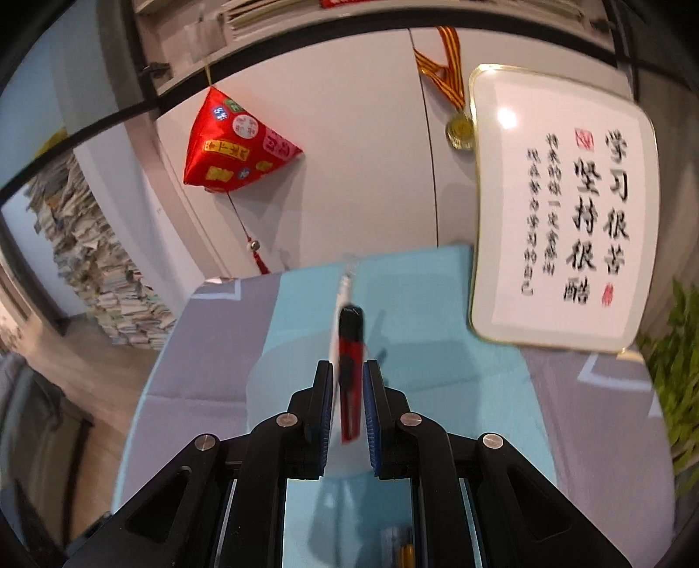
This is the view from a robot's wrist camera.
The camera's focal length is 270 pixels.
(1) Give me the depth of the point at (198,363). I need it in centimetres. Answer in a sentence.
Solution: I'd say 27.9 cm.
(2) Depth-wise, the point at (493,379) or the point at (291,95): which comes first? Answer in a sentence.
Solution: It's the point at (493,379).
(3) How much extra distance from the camera does the point at (122,362) have compared with the point at (365,511), in centimetres? Answer in a sentence.
Solution: The gap is 92.6 cm.
(4) Please tell me the depth of the point at (354,71) as seen from the camera. I need it in centimetres. Tell me briefly.
Solution: 32.0 cm, roughly.
